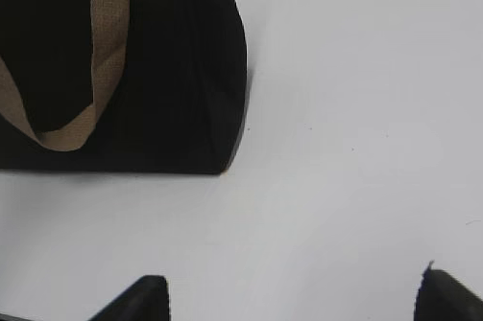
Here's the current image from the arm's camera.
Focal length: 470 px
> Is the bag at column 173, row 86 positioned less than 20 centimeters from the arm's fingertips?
No.
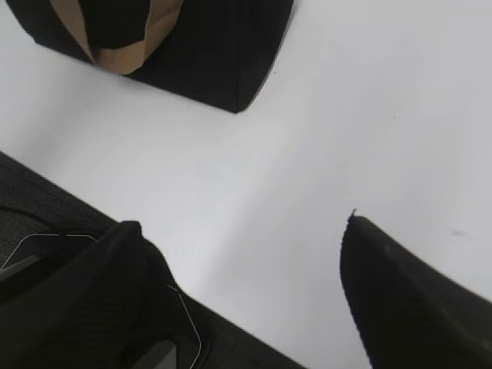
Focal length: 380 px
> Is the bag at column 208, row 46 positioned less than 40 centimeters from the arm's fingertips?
Yes.
